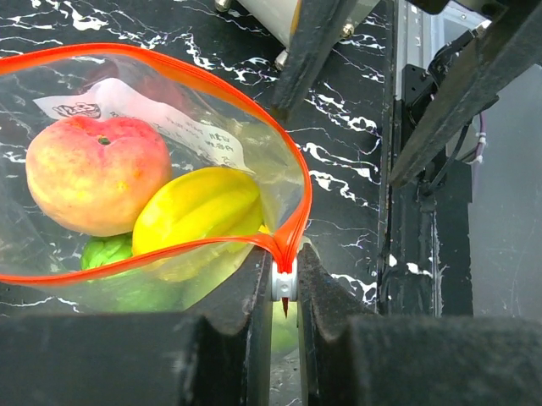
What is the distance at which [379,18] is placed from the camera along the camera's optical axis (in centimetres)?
60.9

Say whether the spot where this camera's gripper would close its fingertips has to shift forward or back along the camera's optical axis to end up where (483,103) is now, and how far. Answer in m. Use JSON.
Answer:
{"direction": "back", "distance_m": 0.034}

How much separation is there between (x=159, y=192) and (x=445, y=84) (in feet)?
0.49

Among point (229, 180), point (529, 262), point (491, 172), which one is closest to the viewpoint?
point (229, 180)

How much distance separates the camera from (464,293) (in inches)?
17.71

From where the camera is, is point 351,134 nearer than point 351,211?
No

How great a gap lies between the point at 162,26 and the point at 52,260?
1.073 ft

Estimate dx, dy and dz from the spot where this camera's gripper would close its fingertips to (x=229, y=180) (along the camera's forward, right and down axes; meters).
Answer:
(0.064, -0.030, -0.033)

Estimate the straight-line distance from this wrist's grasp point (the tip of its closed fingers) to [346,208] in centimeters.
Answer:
32.3

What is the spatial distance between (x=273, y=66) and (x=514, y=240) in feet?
1.39

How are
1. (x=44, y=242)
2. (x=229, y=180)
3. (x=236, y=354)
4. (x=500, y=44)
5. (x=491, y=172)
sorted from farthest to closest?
(x=491, y=172), (x=44, y=242), (x=229, y=180), (x=500, y=44), (x=236, y=354)

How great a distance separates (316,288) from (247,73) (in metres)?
0.45

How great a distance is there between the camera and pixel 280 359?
0.38m

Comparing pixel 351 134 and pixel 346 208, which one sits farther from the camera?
pixel 351 134

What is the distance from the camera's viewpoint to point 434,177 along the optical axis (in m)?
0.49

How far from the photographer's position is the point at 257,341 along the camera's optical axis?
77mm

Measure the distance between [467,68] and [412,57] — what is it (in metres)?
0.54

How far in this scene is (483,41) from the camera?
115 mm

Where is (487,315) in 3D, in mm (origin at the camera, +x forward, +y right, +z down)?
(447, 276, 144)

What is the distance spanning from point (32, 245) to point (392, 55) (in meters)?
0.56

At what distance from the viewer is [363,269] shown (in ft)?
1.42

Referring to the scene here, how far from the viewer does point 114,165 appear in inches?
8.09

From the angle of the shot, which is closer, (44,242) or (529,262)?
(44,242)

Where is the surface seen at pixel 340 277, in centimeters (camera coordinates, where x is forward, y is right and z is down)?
(42.3, 8.2, 8.6)

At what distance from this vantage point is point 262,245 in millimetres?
128

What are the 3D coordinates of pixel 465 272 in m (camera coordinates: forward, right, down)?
(0.462, 0.254, 0.091)

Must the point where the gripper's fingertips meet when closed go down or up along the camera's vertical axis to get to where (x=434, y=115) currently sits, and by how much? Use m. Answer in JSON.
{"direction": "up", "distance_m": 0.052}
